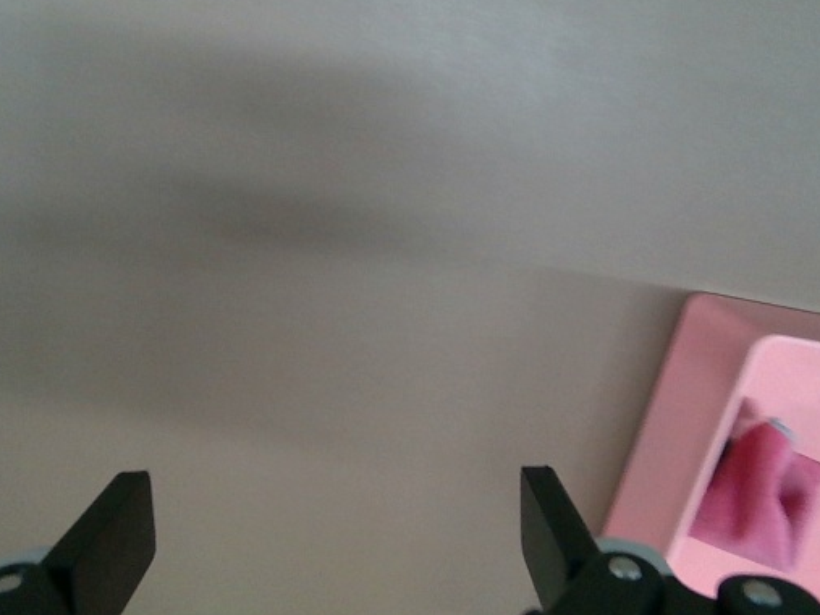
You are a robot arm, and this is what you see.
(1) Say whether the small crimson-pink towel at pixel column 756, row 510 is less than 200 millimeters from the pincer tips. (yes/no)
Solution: no
